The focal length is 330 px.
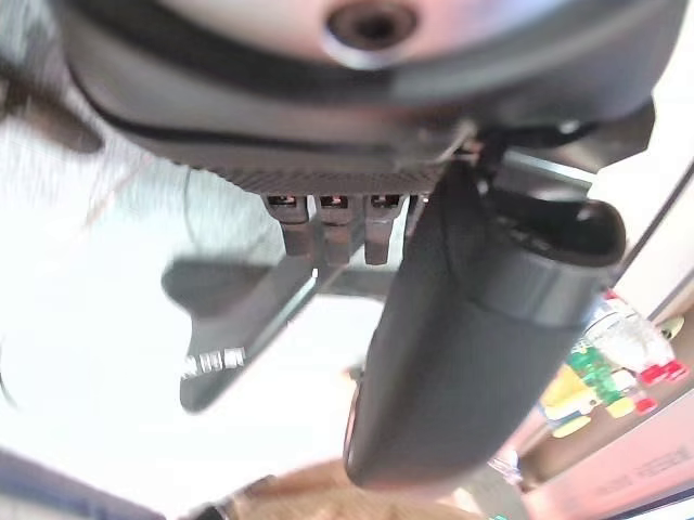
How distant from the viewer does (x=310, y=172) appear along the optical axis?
0.079 metres

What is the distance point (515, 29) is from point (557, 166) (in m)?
0.027

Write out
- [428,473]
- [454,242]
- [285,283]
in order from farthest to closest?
1. [285,283]
2. [428,473]
3. [454,242]

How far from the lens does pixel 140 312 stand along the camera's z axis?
78.9cm

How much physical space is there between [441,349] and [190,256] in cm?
77.7

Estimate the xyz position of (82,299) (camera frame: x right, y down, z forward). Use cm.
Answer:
(-60.7, 5.6, 72.0)

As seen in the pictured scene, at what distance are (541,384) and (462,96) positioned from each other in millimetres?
59

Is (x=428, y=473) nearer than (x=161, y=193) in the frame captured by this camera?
Yes

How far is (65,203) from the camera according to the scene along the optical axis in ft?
1.931

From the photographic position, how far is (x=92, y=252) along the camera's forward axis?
65.9cm

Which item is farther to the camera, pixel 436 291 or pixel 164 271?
pixel 164 271

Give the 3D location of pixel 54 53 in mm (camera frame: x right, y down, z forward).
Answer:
(-430, -309, 453)

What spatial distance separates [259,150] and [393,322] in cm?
5.1

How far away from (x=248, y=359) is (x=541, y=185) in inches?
19.57

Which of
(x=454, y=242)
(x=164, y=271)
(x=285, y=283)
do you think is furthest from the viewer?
(x=164, y=271)

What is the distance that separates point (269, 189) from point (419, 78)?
5.3 cm

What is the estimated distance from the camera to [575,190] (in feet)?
0.202

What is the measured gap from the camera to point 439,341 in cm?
7.0

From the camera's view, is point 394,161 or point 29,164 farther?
point 29,164

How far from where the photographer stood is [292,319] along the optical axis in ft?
1.546

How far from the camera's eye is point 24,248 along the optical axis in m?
0.612

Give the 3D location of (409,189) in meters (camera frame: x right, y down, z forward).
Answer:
(0.012, -0.021, 0.080)

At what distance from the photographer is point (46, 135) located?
51.6 centimetres
